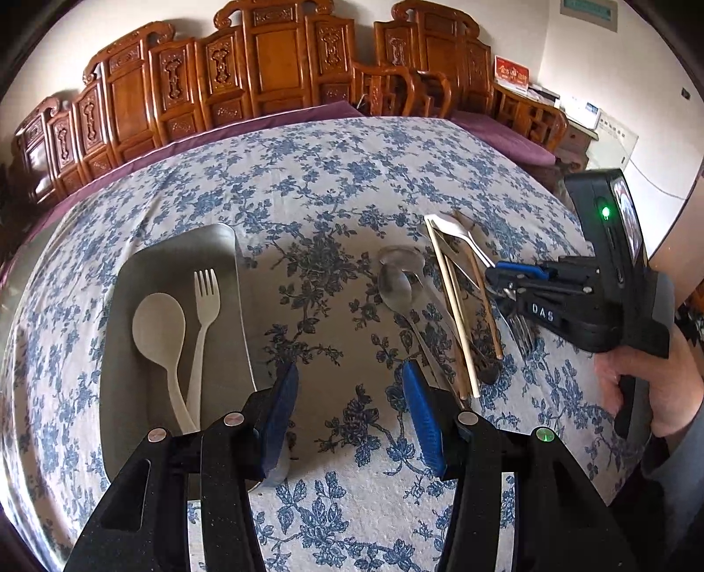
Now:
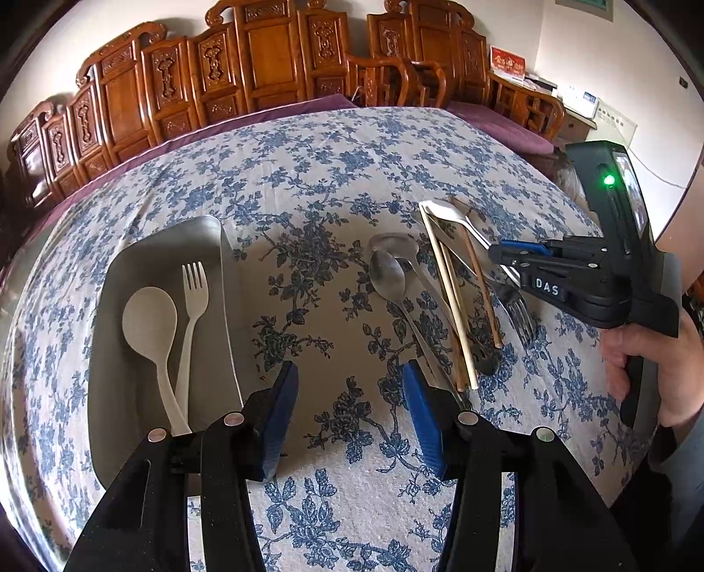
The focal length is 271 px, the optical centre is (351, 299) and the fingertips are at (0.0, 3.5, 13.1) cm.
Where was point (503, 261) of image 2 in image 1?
[500, 283]
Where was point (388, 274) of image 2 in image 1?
[396, 288]
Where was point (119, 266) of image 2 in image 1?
[130, 270]
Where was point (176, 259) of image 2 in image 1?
[188, 266]
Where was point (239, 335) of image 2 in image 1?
[251, 342]
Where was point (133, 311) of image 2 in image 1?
[143, 316]
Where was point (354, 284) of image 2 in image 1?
[363, 296]
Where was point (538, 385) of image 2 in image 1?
[536, 394]
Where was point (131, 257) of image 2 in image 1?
[142, 261]
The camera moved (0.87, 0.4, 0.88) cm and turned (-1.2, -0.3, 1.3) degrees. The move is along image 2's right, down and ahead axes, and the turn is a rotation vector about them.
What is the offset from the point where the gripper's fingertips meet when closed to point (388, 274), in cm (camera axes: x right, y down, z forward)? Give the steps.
Match in image 1: (396, 288)
Lens distortion: small
With the camera's turn undone = (396, 288) rotated by (1.2, 0.3, -1.3) degrees = (397, 281)
Shift in x = 397 - 388 = 9 px, too small to triangulate
Depth ≈ 22.8 cm
Right of the camera = (x - centre x) * depth / focal length = (388 - 351) * 22.8 / 271 = 3.1 cm
Down from the camera = (y - centre y) * depth / focal length = (274 - 299) * 22.8 / 271 = -2.1 cm
From the fingertips = (right, down, depth) - fingertips = (3.1, -2.1, 22.8) - (0.0, 3.5, 13.1) = (3.1, -5.6, 9.7) cm
Would closing now pinch that exact spot? no
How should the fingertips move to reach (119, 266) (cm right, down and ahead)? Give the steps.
Match in image 1: (130, 270)
Lens distortion: too large to triangulate
Depth ≈ 17.6 cm
Right of the camera ≈ -20.9 cm
Down from the camera ≈ -3.0 cm
From the fingertips = (right, down, depth) - fingertips = (-20.9, -3.0, 17.6) - (0.0, 3.5, 13.1) = (-20.9, -6.5, 4.5) cm
Would closing now pinch that exact spot? no
